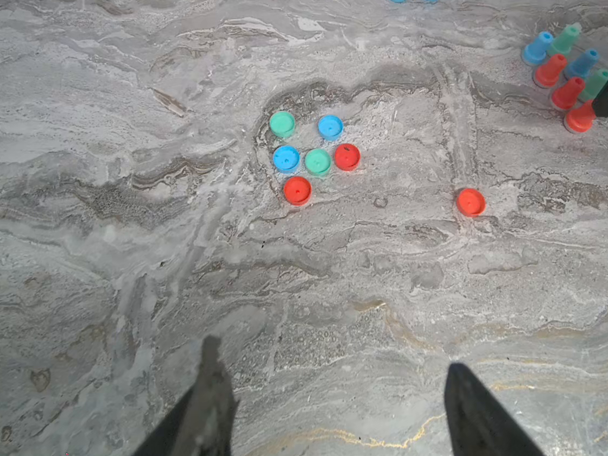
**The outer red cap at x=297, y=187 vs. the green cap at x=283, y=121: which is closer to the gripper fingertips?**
The outer red cap

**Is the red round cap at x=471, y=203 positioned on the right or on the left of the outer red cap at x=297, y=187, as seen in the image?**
Right

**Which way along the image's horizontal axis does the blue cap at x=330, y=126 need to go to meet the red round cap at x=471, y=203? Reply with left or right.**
Right

